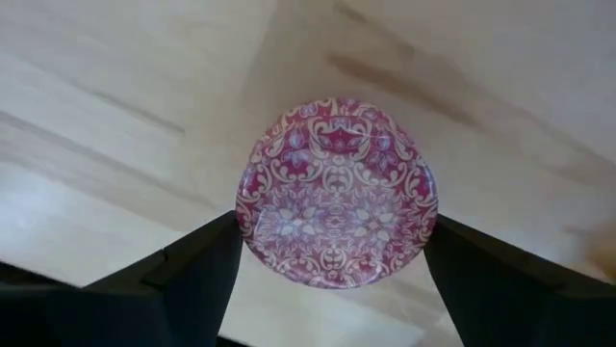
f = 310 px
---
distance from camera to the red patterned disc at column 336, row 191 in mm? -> 88 mm
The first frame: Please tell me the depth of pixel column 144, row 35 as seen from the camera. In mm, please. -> 108 mm
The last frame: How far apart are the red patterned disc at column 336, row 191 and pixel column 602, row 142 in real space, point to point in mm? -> 110 mm
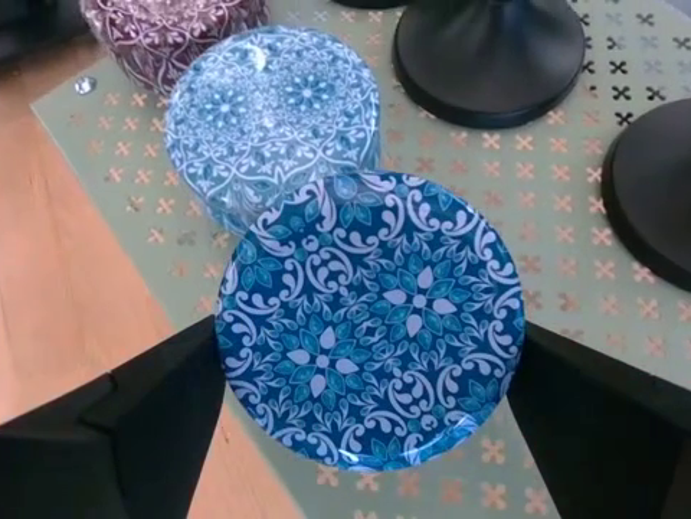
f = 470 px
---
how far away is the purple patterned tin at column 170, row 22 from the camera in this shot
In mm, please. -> 147 mm
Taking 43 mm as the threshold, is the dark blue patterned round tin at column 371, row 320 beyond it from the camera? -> yes
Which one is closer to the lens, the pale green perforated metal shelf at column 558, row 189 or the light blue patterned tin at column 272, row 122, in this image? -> the light blue patterned tin
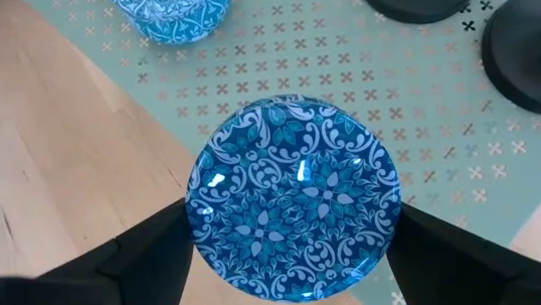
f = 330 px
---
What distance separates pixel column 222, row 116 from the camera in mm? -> 175 mm
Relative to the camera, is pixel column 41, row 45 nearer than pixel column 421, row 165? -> no
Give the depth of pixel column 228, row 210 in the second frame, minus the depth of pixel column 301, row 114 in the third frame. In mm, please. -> 50 mm
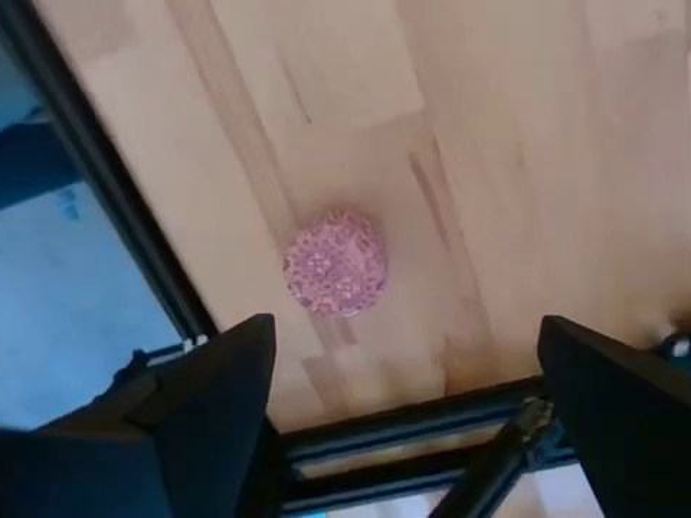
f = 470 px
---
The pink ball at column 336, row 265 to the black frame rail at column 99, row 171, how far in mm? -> 163 mm
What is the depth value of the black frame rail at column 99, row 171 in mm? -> 303 mm
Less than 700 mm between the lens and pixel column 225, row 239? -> yes
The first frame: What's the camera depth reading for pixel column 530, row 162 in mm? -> 124 mm
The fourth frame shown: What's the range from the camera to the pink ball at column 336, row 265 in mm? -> 274 mm
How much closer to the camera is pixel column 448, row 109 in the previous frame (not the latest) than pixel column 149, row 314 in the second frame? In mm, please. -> 124 mm
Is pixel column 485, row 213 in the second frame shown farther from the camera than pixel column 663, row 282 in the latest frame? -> no
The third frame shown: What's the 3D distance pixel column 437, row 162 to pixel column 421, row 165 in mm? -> 8 mm
